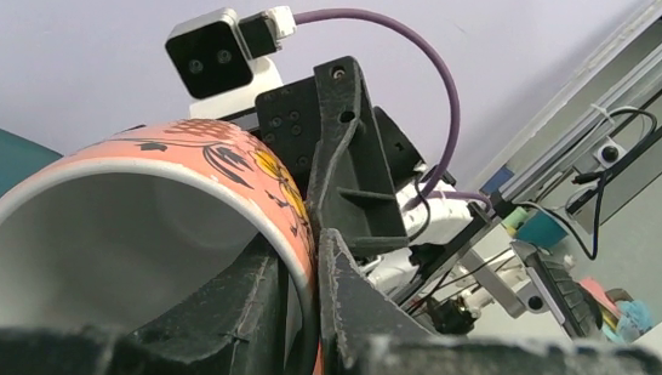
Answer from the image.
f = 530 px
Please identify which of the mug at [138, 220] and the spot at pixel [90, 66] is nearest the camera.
The mug at [138, 220] is closer to the camera.
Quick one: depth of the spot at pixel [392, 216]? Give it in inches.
9.9 inches.
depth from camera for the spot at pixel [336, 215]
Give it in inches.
About 8.0 inches.
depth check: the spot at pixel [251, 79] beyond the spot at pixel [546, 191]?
no
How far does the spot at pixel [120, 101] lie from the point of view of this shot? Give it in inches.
It's roughly 30.0 inches from the lens.
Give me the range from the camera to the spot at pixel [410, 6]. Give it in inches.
I'd say 30.9 inches.
